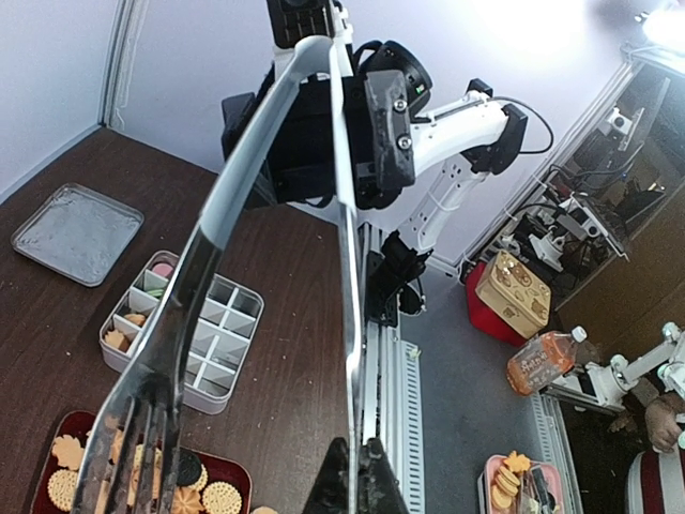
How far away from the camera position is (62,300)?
0.401m

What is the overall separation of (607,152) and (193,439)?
0.977 metres

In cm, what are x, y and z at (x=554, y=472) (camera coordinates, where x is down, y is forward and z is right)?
(39.6, 54.6, 39.4)

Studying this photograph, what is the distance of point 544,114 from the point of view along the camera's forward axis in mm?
671

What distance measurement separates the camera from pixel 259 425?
44.1 centimetres

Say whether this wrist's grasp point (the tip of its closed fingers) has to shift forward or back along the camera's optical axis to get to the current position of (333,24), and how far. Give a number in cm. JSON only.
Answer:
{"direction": "forward", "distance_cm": 8.7}

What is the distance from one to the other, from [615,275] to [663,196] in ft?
2.619

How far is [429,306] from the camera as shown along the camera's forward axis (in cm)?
78.7

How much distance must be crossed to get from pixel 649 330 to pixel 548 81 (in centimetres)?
244.3

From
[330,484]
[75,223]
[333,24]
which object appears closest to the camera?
[330,484]

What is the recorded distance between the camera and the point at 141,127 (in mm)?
755

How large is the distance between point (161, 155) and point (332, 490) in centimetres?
82.3

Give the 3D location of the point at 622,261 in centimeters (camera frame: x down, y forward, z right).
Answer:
(-5.4, 248.3, 231.0)

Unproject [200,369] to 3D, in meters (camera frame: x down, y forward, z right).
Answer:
(0.124, 0.402, -0.184)

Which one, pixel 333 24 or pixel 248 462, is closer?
pixel 333 24

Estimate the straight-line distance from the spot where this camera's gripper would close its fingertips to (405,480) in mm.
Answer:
469

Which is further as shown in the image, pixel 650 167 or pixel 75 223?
pixel 650 167

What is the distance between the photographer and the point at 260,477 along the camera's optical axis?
1.288ft

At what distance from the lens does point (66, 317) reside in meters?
0.391

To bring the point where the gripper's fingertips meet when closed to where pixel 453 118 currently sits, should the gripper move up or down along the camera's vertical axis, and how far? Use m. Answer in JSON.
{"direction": "up", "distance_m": 0.224}

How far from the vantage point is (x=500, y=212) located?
2.767 feet

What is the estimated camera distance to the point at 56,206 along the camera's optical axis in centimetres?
48.2

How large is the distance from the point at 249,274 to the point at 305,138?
446mm

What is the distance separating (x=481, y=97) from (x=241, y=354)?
45.3 centimetres

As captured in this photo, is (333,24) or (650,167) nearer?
(333,24)

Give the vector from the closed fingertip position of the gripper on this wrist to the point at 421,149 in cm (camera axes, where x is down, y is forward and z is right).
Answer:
(-17.6, 26.4, 7.1)

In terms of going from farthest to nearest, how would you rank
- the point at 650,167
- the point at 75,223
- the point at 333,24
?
1. the point at 650,167
2. the point at 75,223
3. the point at 333,24
